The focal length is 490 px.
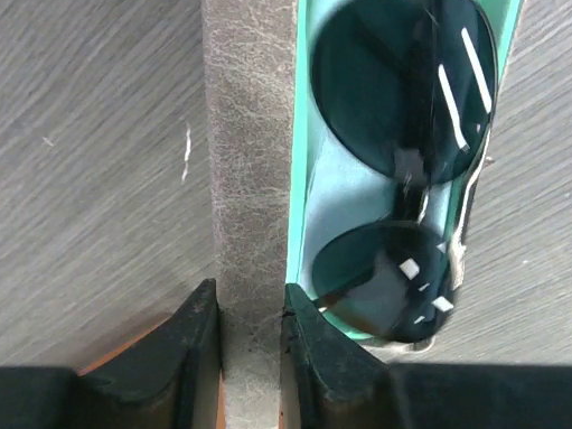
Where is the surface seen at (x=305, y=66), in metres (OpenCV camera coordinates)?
(0.006, -0.045, 0.151)

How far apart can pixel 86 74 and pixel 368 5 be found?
10.1cm

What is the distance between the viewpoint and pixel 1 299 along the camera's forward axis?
23.5 centimetres

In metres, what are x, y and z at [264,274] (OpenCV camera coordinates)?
(-0.005, 0.013, 0.106)

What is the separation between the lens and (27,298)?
233 millimetres

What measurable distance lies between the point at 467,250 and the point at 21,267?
0.203 m

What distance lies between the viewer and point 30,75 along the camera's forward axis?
0.569ft

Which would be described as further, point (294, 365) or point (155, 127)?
point (155, 127)

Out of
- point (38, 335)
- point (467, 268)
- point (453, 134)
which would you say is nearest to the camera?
point (453, 134)

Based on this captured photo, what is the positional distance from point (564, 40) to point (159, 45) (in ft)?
0.437

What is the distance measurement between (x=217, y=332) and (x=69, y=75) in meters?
0.120

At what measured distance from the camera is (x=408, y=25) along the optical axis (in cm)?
14.3

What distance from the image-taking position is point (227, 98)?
0.087 metres

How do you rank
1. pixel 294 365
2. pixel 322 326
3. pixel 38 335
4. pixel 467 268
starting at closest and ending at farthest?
1. pixel 294 365
2. pixel 322 326
3. pixel 467 268
4. pixel 38 335

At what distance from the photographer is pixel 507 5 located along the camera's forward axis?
153 mm

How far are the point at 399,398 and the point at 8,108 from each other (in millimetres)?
195

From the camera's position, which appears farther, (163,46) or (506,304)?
(506,304)

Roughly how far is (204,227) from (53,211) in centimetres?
6.7

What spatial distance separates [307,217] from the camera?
17.5 centimetres

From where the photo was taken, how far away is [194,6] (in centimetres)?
16.0

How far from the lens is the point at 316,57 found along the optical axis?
0.149 metres

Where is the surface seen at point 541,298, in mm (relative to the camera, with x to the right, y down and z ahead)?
(112, 37, 217)

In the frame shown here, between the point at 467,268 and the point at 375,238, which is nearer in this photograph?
the point at 375,238
